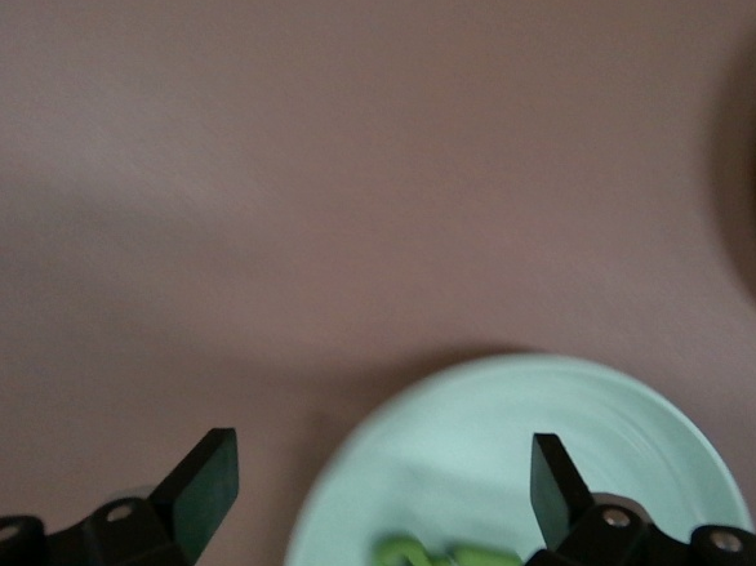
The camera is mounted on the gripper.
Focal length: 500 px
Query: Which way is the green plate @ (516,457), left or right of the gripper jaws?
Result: right
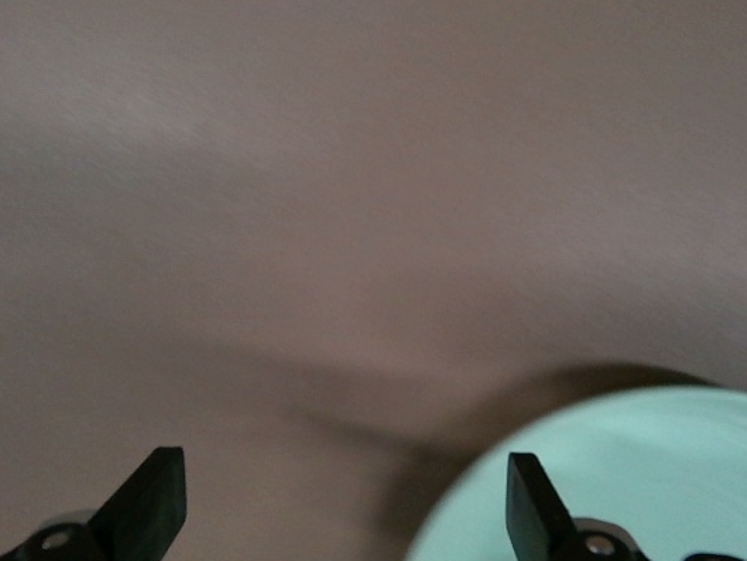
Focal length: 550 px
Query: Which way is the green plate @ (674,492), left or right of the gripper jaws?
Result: right
